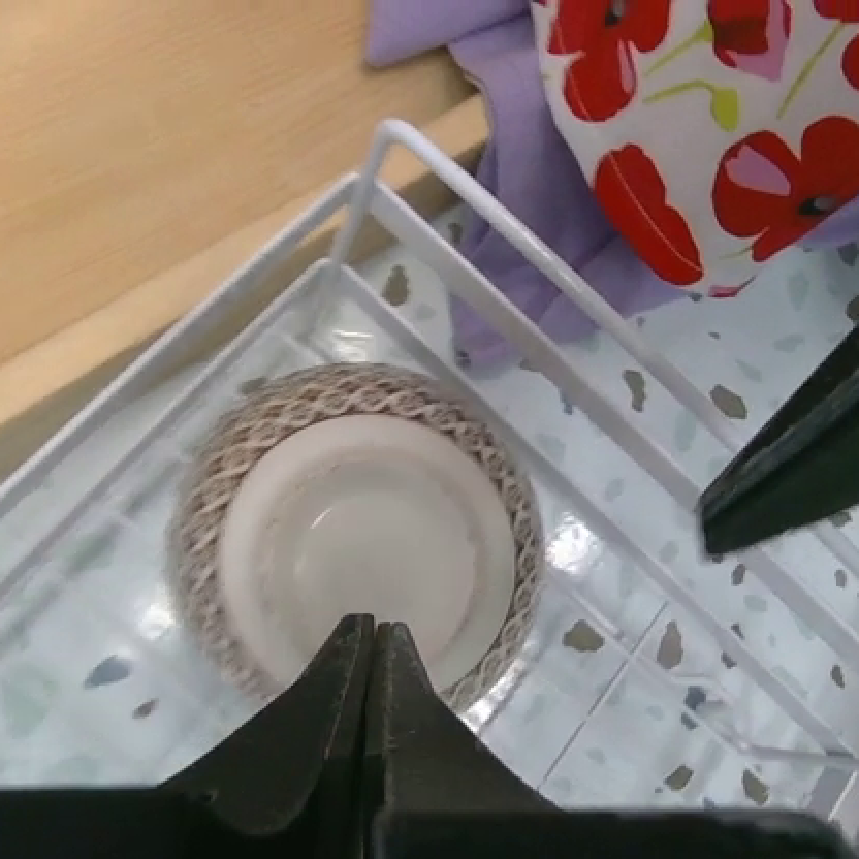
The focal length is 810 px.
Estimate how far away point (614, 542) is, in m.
0.34
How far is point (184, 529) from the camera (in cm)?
20.3
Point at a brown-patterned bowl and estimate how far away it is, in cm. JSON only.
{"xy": [350, 490], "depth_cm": 19.1}
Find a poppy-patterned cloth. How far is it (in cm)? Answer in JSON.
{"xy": [721, 122], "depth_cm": 24.1}
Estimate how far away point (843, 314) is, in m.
0.39
